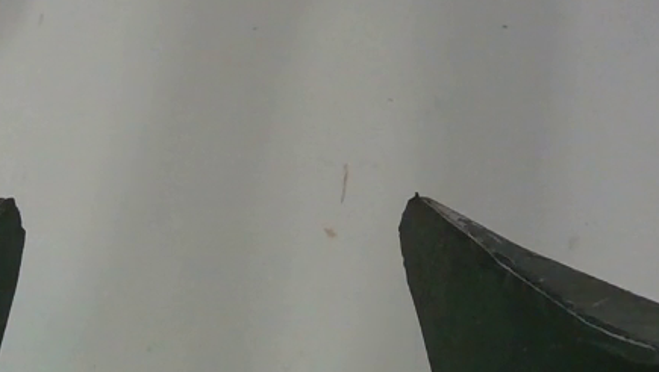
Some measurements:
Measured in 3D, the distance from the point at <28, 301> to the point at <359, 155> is 22.6 centimeters.
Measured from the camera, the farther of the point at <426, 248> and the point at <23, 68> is the point at <23, 68>.
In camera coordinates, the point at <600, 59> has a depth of 46.6 centimeters.
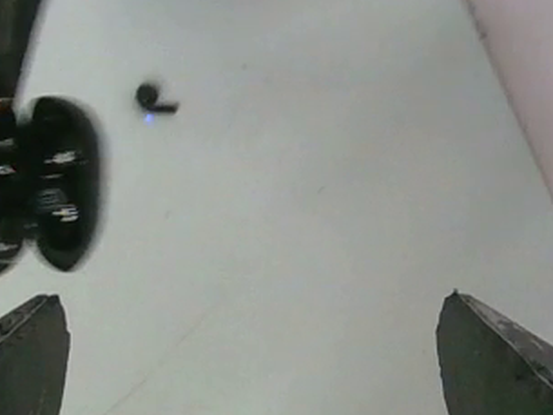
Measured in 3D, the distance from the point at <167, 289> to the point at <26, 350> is 37.4 centimeters.
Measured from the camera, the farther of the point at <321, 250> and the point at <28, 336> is the point at <321, 250>.
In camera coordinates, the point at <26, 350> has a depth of 12.1 centimeters.
